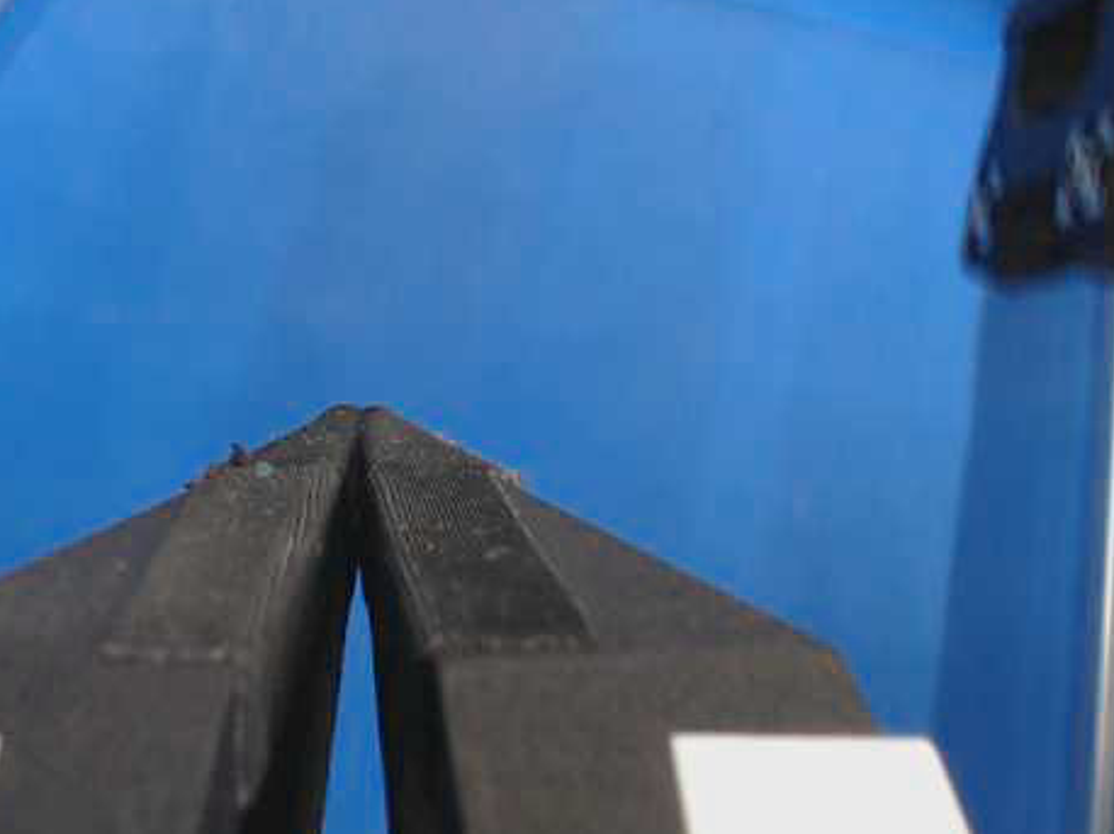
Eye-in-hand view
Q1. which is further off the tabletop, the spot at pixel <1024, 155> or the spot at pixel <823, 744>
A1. the spot at pixel <823, 744>

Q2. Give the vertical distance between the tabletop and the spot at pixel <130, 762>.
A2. 17.5 centimetres

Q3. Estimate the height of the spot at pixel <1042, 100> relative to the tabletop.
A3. 10.5 centimetres

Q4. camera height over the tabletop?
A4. 23.1 centimetres

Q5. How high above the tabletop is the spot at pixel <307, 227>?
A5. 0.0 centimetres

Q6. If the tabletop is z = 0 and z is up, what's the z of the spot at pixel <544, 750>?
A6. 17.5 centimetres

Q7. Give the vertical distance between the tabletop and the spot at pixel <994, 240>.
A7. 9.4 centimetres

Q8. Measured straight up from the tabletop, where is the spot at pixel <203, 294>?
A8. 0.0 centimetres

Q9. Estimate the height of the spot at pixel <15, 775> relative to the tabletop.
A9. 17.5 centimetres

